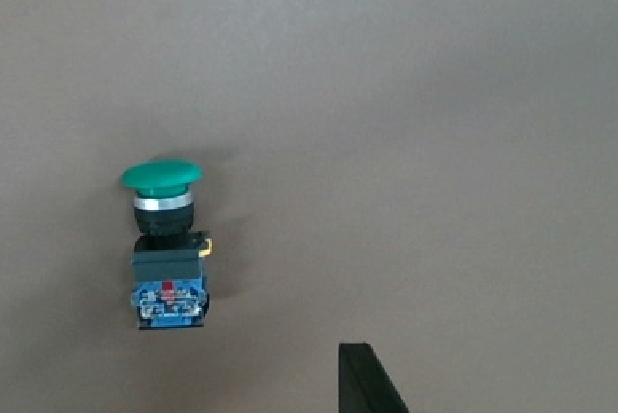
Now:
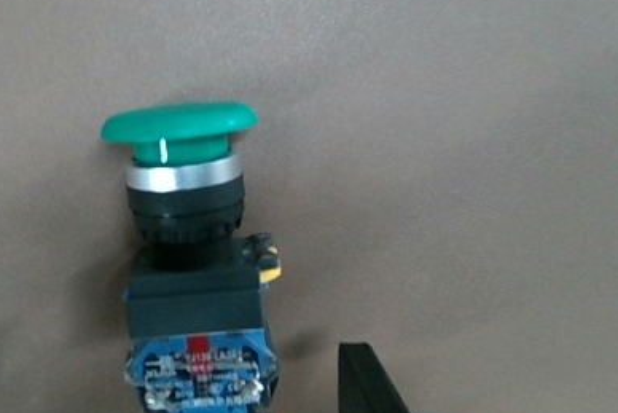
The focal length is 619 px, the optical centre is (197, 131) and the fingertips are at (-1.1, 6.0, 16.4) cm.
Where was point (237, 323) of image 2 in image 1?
[187, 276]
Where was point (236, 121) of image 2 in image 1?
[191, 177]
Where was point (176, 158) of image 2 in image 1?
[158, 195]
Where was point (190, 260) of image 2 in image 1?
[165, 244]
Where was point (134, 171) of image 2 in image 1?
[137, 199]
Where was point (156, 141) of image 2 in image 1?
[149, 187]
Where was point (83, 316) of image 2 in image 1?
[107, 272]
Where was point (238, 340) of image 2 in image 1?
[187, 284]
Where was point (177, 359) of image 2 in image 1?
[157, 293]
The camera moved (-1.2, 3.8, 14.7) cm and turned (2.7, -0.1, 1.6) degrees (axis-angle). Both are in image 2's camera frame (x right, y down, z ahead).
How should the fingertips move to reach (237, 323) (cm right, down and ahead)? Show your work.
Same point in image 1: (187, 276)
Lens distortion: small
Without the rotation = (187, 276) rotated by (-2.7, 0.1, -1.6) degrees = (192, 307)
Shift in x = 192 − 237 = -45 px
Pixels from centre = 192 − 197 = -5 px
Depth = (focal length × move right − pixels from centre × move ahead) ÷ shift = (619 × (-1.2) − (-5) × 14.7) ÷ (-45) = (-742.8 − (-73.5)) ÷ (-45) = -669.3 ÷ (-45) = 14.9 cm
Right of the camera = (x − centre x) × depth ÷ focal length = (237 − 197) × 14.9 ÷ 619 = 1.0 cm
Down from the camera = (y − centre y) × depth ÷ focal length = (323 − 131) × 14.9 ÷ 619 = 4.6 cm
From the fingertips = (right, down, depth) − fingertips = (1.0, 4.6, 14.9) − (-1.1, 6.0, 16.4) = (2.1, -1.4, -1.5) cm
Between the fingers? maybe
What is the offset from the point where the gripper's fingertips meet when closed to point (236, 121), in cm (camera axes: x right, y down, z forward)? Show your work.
Same point in image 1: (191, 177)
Lens distortion: small
Without the rotation = (191, 177) rotated by (-2.7, 0.1, -1.6) degrees = (194, 207)
Shift in y = 207 − 121 = 86 px
Pixels from centre = 207 − 131 = 76 px
Depth = (focal length × move down − pixels from centre × move ahead) ÷ shift = (619 × 3.8 − 76 × 14.7) ÷ 86 = (2352.2 − 1117.2) ÷ 86 = 1235 ÷ 86 = 14.4 cm
Right of the camera = (x − centre x) × depth ÷ focal length = (236 − 197) × 14.4 ÷ 619 = 0.9 cm
Down from the camera = (y − centre y) × depth ÷ focal length = (121 − 131) × 14.4 ÷ 619 = -0.2 cm
From the fingertips = (right, down, depth) − fingertips = (0.9, -0.2, 14.4) − (-1.1, 6.0, 16.4) = (2.0, -6.2, -2.0) cm
Between the fingers? no
